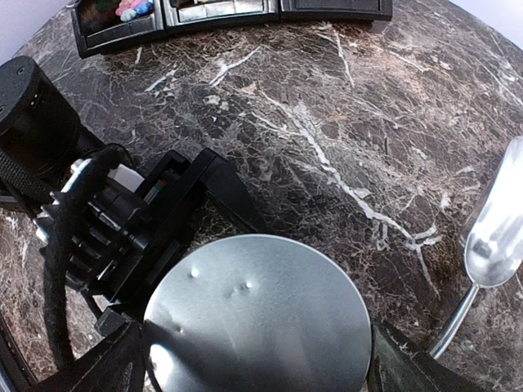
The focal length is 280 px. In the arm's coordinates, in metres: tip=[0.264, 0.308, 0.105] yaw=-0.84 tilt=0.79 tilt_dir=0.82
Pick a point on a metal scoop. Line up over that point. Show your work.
Metal scoop: pixel (493, 232)
Going straight down, the gripper lands at: (254, 338)
Offset right in the image ~ 0.164 m
Offset up in the image ~ 0.042 m
Image right, in the arm's axes = (cos(yaw), sin(yaw)) = (cos(-0.84), sin(-0.84)) = (0.667, -0.745)
Image up, in the arm's axes = (-sin(yaw), cos(yaw)) = (0.745, 0.667)
Move = offset right * image right + offset up * image up = 0.164 * (0.667, -0.745) + 0.042 * (0.745, 0.667) = (0.141, -0.094) m
Target = tip + move = (0.264, 0.308) + (0.141, -0.094) = (0.405, 0.214) m
Length of the move = sqrt(0.141**2 + (-0.094)**2) = 0.169 m
Lined up before moving (within 0.02 m)? 0.169 >= 0.02, so no
